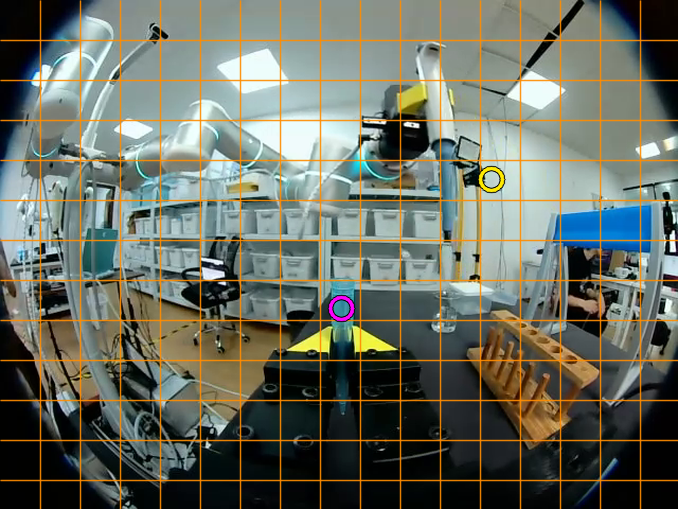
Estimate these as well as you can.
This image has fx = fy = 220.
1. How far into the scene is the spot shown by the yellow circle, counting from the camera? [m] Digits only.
2.21
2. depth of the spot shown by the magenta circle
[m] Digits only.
0.10
